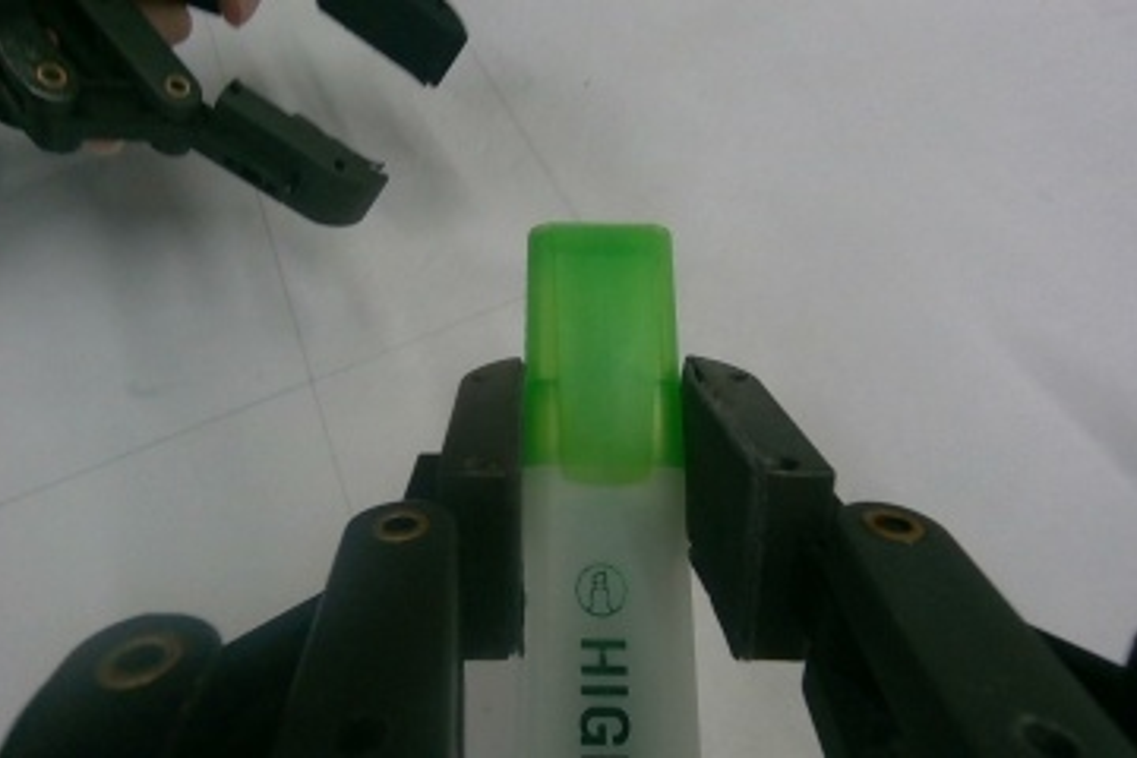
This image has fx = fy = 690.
> Can you estimate how wide the green cap at pixel x=601, y=323 actually is?
About 1.9cm, judging by the image.
> What distance separates the green highlighter at pixel x=611, y=667 from the camera?
The camera is 7.4cm from the green highlighter at pixel x=611, y=667.
> Estimate the distance that separates the green cap at pixel x=601, y=323 and the green highlighter at pixel x=611, y=667.
The distance is about 4.1cm.
